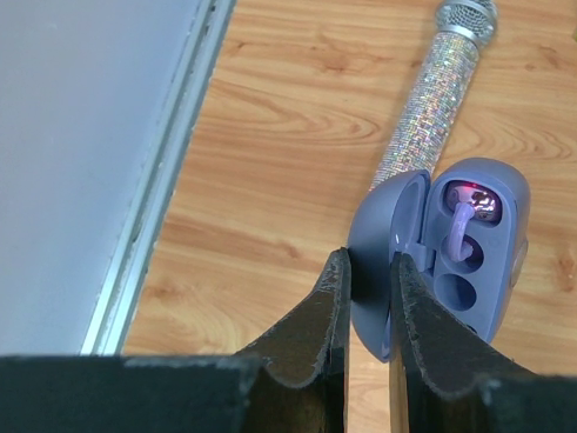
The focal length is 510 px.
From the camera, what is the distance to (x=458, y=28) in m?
0.377

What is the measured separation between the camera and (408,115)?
37.6 centimetres

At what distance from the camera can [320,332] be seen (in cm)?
8.9

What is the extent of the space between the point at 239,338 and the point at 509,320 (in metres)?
0.205

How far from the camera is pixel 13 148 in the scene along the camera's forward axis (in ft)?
1.237

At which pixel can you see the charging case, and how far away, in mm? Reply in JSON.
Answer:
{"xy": [492, 253], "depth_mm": 135}

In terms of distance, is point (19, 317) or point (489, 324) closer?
point (489, 324)

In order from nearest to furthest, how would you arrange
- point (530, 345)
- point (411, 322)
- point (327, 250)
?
point (411, 322)
point (530, 345)
point (327, 250)

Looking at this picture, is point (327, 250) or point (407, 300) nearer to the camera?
point (407, 300)

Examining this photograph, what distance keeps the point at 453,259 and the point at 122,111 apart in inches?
15.22

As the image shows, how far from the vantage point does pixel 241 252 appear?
42.2cm

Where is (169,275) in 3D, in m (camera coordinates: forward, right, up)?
(0.433, -0.093, -0.047)

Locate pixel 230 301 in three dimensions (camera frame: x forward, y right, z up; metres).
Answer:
(0.414, -0.043, -0.066)

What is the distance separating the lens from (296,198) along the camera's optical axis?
0.421 m

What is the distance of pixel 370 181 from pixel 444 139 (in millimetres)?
68

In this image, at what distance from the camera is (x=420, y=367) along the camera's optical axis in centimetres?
7.0

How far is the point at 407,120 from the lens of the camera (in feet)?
1.228

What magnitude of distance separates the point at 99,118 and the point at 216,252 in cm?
14.5
